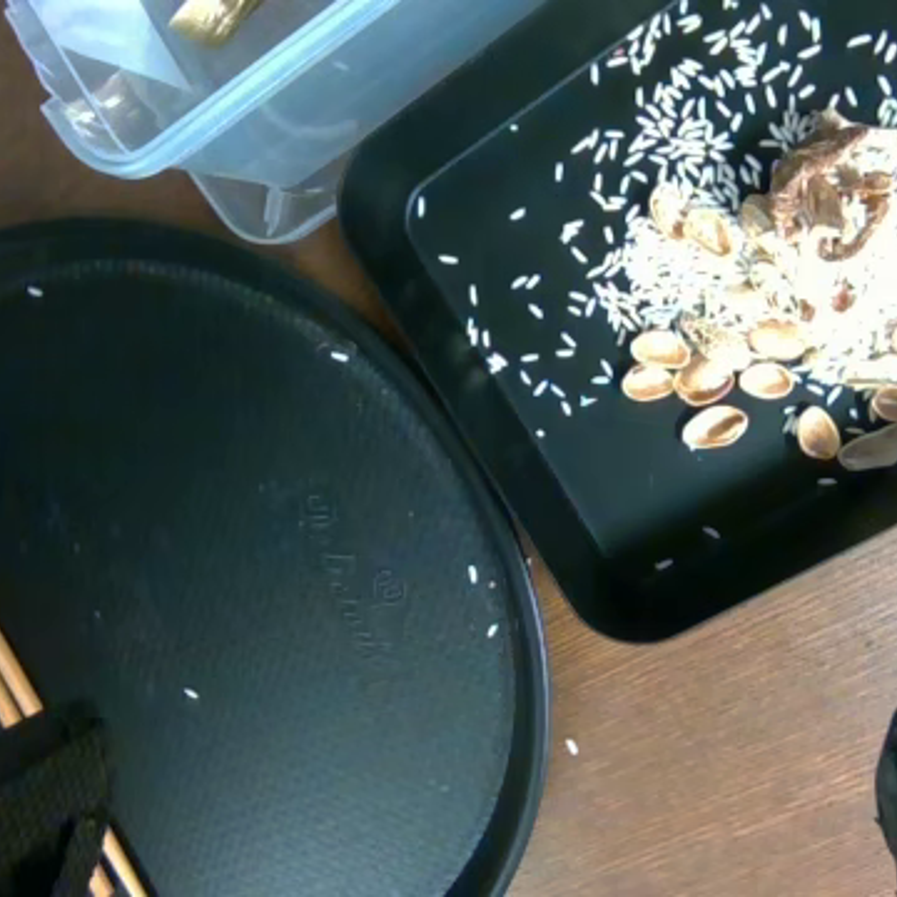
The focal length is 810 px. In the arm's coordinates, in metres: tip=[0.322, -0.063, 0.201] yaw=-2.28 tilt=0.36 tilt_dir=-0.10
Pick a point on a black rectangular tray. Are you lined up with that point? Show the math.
Black rectangular tray: at (666, 526)
Spot straight below the gripper: (612, 468)
Offset right in the picture ≈ 0.020 m
Offset up in the picture ≈ -0.021 m
Picture right, in the arm's axes = (cos(yaw), sin(yaw)) = (cos(-2.28), sin(-2.28)) = (-0.651, -0.759)
Picture up, in the arm's axes = (-sin(yaw), cos(yaw)) = (0.759, -0.651)
Move = offset right × picture right + offset up × picture up = 0.020 × (-0.651, -0.759) + (-0.021) × (0.759, -0.651) = (-0.029, -0.002) m
Target = tip + move = (0.322, -0.063) + (-0.029, -0.002) = (0.293, -0.065) m
Length of the move = √((-0.029)² + (-0.002)²) = 0.029 m
Lined up (within 0.02 m)? 0.029 ≥ 0.02, so no
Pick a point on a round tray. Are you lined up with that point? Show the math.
Round tray: at (180, 452)
Spot straight below the gripper: (612, 468)
Offset right in the picture ≈ -0.175 m
Offset up in the picture ≈ -0.001 m
Picture right, in the arm's axes = (cos(yaw), sin(yaw)) = (cos(-2.28), sin(-2.28)) = (-0.651, -0.759)
Picture up, in the arm's axes = (-sin(yaw), cos(yaw)) = (0.759, -0.651)
Move = offset right × picture right + offset up × picture up = -0.175 × (-0.651, -0.759) + (-0.001) × (0.759, -0.651) = (0.113, 0.133) m
Target = tip + move = (0.322, -0.063) + (0.113, 0.133) = (0.435, 0.070) m
Length of the move = √(0.113² + 0.133²) = 0.175 m
Lined up (within 0.02 m)? 0.175 ≥ 0.02, so no
